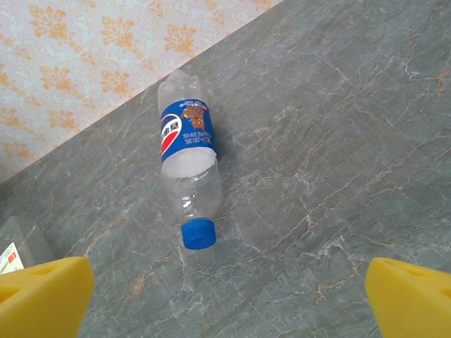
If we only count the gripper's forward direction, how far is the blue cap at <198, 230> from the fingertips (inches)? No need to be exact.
To be level with the blue cap at <198, 230>, the gripper must still advance 5 in.
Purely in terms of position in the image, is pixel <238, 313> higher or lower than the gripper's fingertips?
In the image, pixel <238, 313> appears lower than the gripper's fingertips.
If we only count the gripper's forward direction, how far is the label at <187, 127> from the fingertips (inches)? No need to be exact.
To be level with the label at <187, 127>, the gripper must still advance 9 in.
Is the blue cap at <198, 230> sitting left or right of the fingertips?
Compared with the jaws, the blue cap at <198, 230> is off to the left.
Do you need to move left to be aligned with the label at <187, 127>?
Yes.
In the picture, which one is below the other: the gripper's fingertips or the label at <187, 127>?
In the picture, the gripper's fingertips are below the label at <187, 127>.
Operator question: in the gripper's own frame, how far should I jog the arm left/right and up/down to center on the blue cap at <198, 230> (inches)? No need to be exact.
The in-plane displacement from the gripper axis to the blue cap at <198, 230> amounts to 1 in left and 3 in down.
